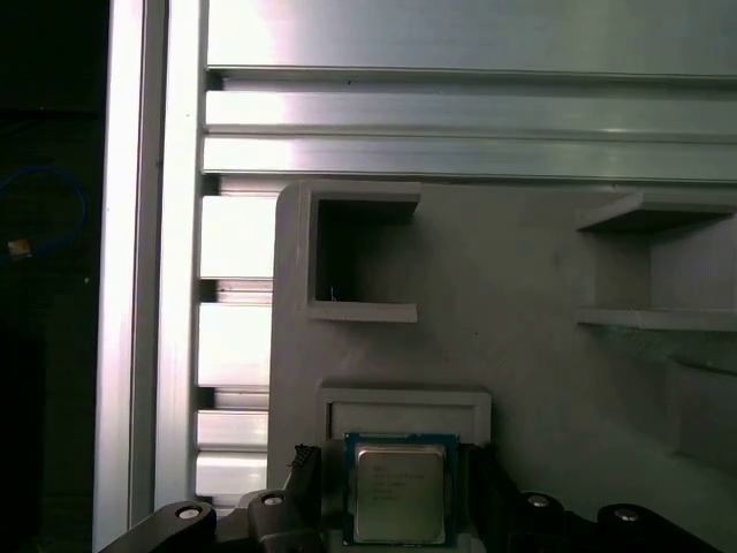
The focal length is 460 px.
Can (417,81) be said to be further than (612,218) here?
Yes

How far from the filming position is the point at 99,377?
0.552 feet

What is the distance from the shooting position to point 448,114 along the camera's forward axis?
0.172m

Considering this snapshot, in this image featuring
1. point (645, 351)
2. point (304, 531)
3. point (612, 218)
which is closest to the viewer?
point (304, 531)

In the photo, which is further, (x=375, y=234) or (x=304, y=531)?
(x=375, y=234)

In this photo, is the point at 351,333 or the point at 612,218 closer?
the point at 612,218

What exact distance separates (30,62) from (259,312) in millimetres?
1231

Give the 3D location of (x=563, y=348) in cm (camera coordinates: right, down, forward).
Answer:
(6.9, 2.4, 16.2)

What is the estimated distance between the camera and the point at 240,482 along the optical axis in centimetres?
16.7

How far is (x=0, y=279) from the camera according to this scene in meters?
1.010

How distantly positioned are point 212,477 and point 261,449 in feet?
0.070

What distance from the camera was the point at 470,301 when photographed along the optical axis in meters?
0.162

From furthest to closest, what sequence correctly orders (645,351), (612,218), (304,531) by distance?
(645,351) → (612,218) → (304,531)

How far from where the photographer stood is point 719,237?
0.428 feet

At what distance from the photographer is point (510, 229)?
0.537 feet

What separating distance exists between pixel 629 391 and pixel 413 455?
0.082m

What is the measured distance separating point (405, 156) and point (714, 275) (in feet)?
0.348

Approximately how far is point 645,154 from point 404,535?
6.37 inches

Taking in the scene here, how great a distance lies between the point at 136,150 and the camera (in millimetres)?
170

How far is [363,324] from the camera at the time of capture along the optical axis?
0.532 ft

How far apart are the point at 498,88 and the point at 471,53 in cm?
1.6

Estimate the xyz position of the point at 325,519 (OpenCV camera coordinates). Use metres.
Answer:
(-0.015, 0.079, 0.152)

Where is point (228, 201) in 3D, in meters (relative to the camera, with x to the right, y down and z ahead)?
(-0.053, -0.030, 0.170)
